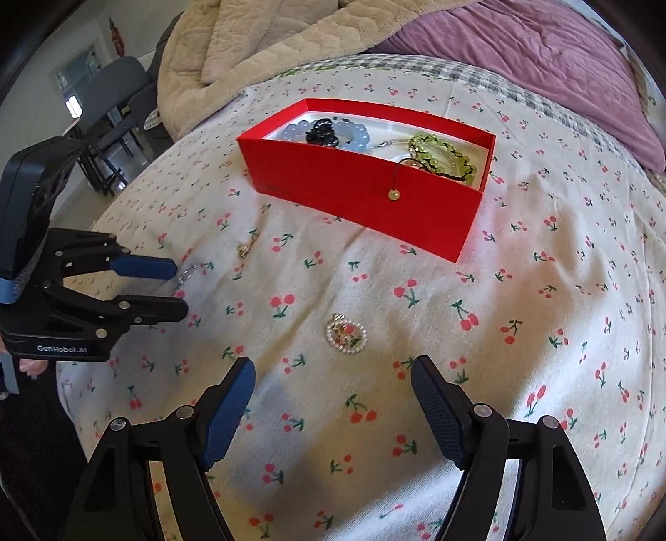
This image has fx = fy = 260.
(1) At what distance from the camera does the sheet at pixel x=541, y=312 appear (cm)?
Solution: 11.0 centimetres
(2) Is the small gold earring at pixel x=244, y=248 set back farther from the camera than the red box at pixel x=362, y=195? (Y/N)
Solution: Y
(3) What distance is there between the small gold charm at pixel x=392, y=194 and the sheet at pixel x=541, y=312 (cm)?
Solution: 10.8 centimetres
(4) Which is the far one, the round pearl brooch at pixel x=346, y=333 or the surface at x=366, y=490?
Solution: the round pearl brooch at pixel x=346, y=333
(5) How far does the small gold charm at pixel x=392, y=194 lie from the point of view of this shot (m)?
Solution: 0.128 metres
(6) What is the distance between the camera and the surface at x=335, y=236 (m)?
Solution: 0.166 metres
